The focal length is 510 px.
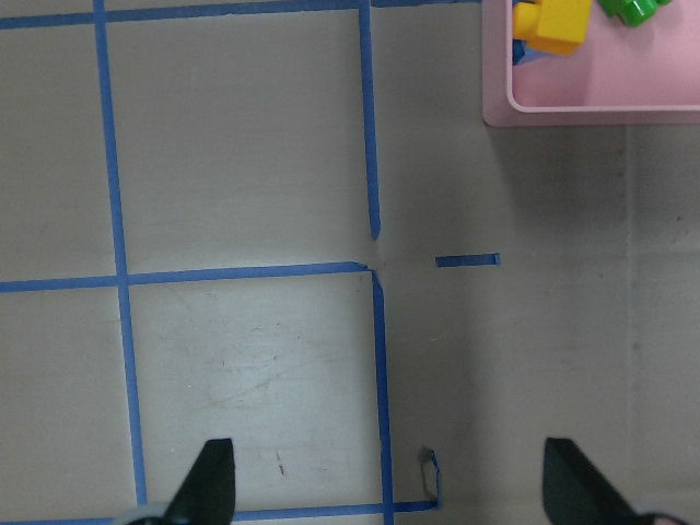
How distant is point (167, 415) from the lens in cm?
49.0

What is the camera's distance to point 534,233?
1.564 feet

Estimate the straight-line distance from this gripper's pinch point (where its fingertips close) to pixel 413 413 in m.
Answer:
0.344

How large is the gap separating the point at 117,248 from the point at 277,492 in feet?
0.921

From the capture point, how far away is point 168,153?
470 millimetres

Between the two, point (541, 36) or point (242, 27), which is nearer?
point (541, 36)

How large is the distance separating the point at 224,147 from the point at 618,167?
36.7cm

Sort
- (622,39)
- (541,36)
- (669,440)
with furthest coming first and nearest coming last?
(669,440), (622,39), (541,36)

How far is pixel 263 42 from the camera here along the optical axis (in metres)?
0.462

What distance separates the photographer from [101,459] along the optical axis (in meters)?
0.493

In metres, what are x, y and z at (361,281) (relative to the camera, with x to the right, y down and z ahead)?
(0.008, 0.016, 0.480)

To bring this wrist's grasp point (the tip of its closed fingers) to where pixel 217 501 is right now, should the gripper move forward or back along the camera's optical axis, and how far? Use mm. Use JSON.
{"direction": "back", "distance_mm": 33}

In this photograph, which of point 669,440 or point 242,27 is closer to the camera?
point 242,27

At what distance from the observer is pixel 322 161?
47.1cm

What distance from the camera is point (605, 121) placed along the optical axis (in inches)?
17.00

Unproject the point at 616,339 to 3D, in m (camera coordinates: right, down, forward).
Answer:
(0.252, 0.072, 0.485)

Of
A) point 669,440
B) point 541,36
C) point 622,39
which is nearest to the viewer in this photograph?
point 541,36

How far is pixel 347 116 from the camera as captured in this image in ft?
1.536

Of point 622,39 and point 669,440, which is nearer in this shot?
point 622,39

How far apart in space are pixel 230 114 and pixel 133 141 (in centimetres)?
9.3

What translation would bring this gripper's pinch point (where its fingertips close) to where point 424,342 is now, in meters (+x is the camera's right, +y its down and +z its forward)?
(0.056, 0.017, 0.324)

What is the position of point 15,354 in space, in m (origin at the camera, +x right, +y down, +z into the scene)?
(-0.323, 0.087, 0.484)

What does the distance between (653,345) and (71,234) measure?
0.562m

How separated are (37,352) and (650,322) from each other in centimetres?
58.6

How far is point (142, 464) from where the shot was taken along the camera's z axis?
0.493 m

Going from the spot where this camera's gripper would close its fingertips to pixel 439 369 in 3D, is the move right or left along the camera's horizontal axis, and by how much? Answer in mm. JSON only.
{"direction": "right", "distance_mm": 70}

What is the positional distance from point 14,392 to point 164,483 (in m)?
0.169
